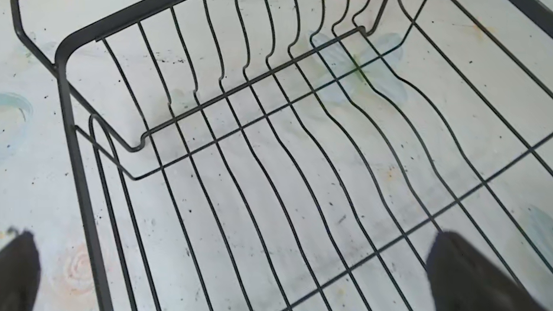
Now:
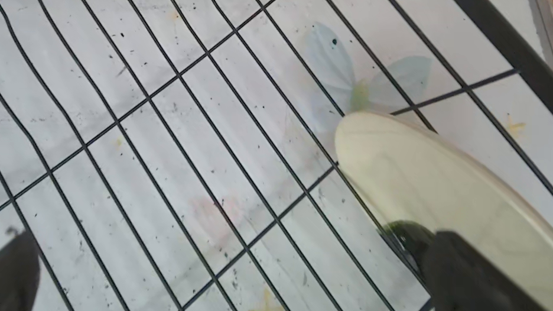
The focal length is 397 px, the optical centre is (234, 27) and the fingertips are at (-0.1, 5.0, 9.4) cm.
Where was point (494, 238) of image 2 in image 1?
out of view
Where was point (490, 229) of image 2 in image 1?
out of view
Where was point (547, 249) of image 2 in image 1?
out of view
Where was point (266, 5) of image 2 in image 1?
[486, 180]
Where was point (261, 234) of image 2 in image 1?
out of view
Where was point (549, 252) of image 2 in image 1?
out of view
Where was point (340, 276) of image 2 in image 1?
out of view
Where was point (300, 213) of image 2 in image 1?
out of view
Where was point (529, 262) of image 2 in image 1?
out of view
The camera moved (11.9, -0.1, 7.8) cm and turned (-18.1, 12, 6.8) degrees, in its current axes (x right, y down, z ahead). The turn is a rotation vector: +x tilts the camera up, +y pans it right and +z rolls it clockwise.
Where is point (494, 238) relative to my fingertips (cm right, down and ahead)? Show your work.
Same point in image 1: out of view, so can't triangulate
Depth ≈ 17.2 cm
Right of the camera ≈ 11.3 cm
Down from the camera ≈ 8.5 cm
From the fingertips = (right, down, depth) - fingertips = (11.3, 8.5, 17.2) - (-0.1, 5.0, 9.4) = (11.4, 3.5, 7.8) cm
Is that point where the fingertips would close? no
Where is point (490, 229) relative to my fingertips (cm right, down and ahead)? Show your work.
Same point in image 1: out of view, so can't triangulate
Depth ≈ 17.3 cm
Right of the camera ≈ 11.2 cm
Down from the camera ≈ 8.2 cm
From the fingertips = (right, down, depth) - fingertips = (11.2, 8.2, 17.3) - (-0.1, 5.0, 9.4) = (11.3, 3.2, 7.9) cm
Is that point where the fingertips would close? no
